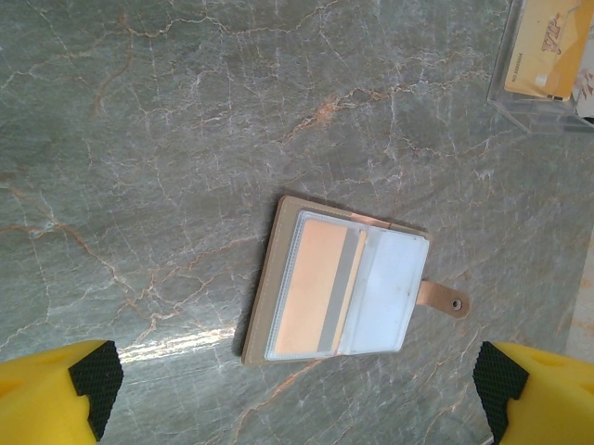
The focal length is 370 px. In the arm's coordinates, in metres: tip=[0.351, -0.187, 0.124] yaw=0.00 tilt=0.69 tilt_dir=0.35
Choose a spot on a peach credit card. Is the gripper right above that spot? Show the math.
Peach credit card: at (551, 37)
Going straight down, the gripper lands at: (161, 256)
Offset right in the image ≈ 0.334 m
Offset up in the image ≈ 0.135 m
Image right, in the arm's axes = (cos(yaw), sin(yaw)) = (cos(0.00), sin(0.00)) = (1.000, 0.000)
Image up, in the arm's axes = (-sin(yaw), cos(yaw)) = (0.000, 1.000)
Move = offset right × image right + offset up × image up = 0.334 × (1.000, 0.000) + 0.135 × (0.000, 1.000) = (0.334, 0.135) m
Goal = tip + move = (0.351, -0.187) + (0.334, 0.135) = (0.685, -0.052) m
Distance to move = √(0.334² + 0.135²) = 0.360 m
Lined up (within 0.02 m)? 0.360 ≥ 0.02, so no
